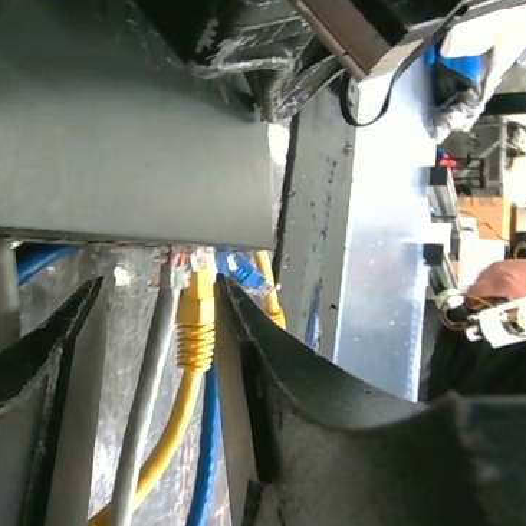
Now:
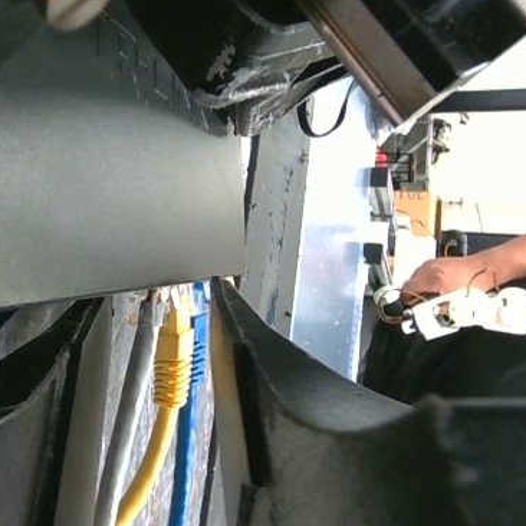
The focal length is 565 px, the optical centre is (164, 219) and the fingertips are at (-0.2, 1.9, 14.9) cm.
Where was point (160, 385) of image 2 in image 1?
[182, 350]
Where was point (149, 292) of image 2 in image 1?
[168, 254]
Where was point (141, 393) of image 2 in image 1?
[163, 353]
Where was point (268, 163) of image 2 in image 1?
[308, 153]
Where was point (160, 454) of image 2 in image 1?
[184, 416]
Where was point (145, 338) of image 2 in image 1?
[166, 301]
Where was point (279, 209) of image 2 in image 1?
[322, 199]
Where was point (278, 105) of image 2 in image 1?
[299, 89]
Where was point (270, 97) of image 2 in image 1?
[279, 75]
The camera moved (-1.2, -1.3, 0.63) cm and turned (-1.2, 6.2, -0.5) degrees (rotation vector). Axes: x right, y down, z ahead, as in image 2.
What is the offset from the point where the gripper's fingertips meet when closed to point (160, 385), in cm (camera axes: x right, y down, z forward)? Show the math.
In image 1: (182, 350)
Lens distortion: small
Without the rotation = (182, 350) rotated by (1.2, -6.2, 0.5) degrees = (120, 338)
Parallax in y = 338 - 385 = -47 px
Pixels from centre = 338 - 219 = 119 px
Depth = (focal length × move down - pixels from centre × move ahead) / parallax = (565 × (-1.3) - 119 × 0.63) / (-47) = (-734.5 - 74.97) / (-47) = -809.47 / (-47) = 17.2 cm
Right of the camera = (x - centre x) × depth / focal length = (160 - 164) × 17.2 / 565 = -0.1 cm
Down from the camera = (y - centre y) × depth / focal length = (385 - 219) × 17.2 / 565 = 5.1 cm
Offset = (right, down, depth) - fingertips = (-0.1, 5.1, 17.2) - (-0.2, 1.9, 14.9) = (0.1, 3.2, 2.3) cm
Would the fingertips close on that exact spot? no
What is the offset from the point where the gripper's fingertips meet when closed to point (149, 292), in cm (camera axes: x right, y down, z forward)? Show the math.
In image 1: (168, 254)
Lens distortion: small
Without the rotation = (168, 254) rotated by (1.2, -6.2, 0.5) degrees = (106, 242)
Parallax in y = 242 - 292 = -50 px
Pixels from centre = 242 - 219 = 23 px
Depth = (focal length × move down - pixels from centre × move ahead) / parallax = (565 × (-1.3) - 23 × 0.63) / (-50) = (-734.5 - 14.49) / (-50) = -748.99 / (-50) = 15.0 cm
Right of the camera = (x - centre x) × depth / focal length = (149 - 164) × 15.0 / 565 = -0.4 cm
Down from the camera = (y - centre y) × depth / focal length = (292 - 219) × 15.0 / 565 = 1.9 cm
Offset = (right, down, depth) - fingertips = (-0.4, 1.9, 15.0) - (-0.2, 1.9, 14.9) = (-0.2, 0.0, 0.1) cm
Would the fingertips close on that exact spot? yes
